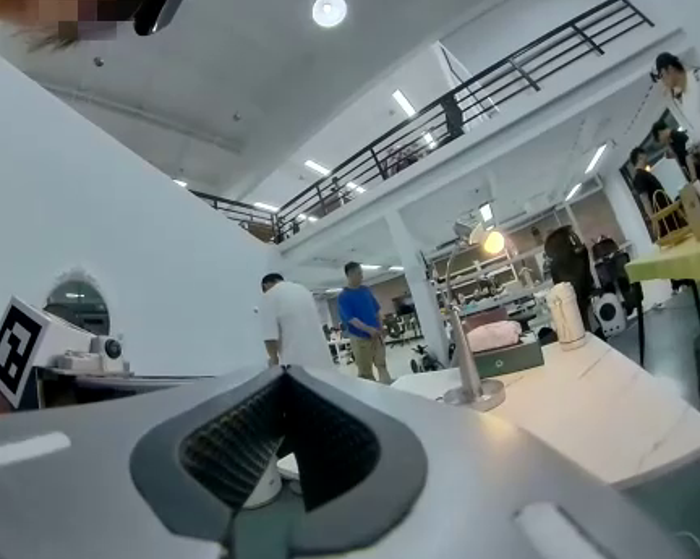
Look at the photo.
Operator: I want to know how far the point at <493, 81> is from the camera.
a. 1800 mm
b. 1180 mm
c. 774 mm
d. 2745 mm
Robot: d
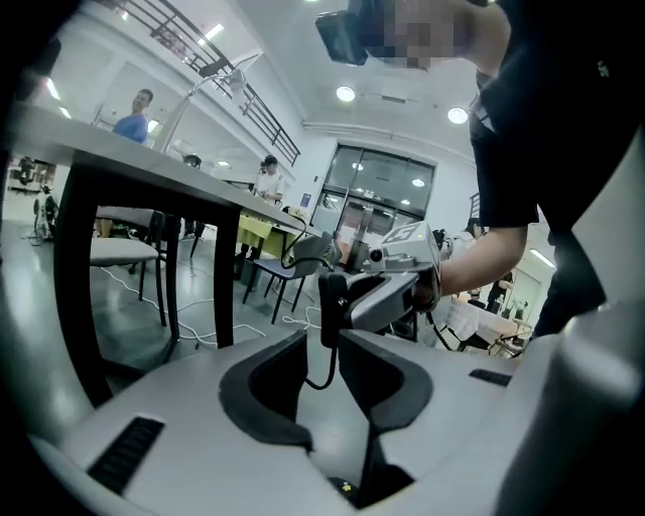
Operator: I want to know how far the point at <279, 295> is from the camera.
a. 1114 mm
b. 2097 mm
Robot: a
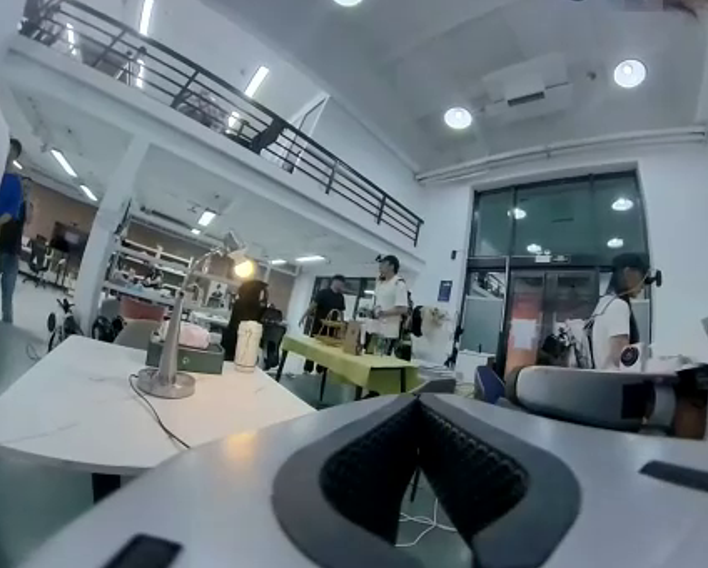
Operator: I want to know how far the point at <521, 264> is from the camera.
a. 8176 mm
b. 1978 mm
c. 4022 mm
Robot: c
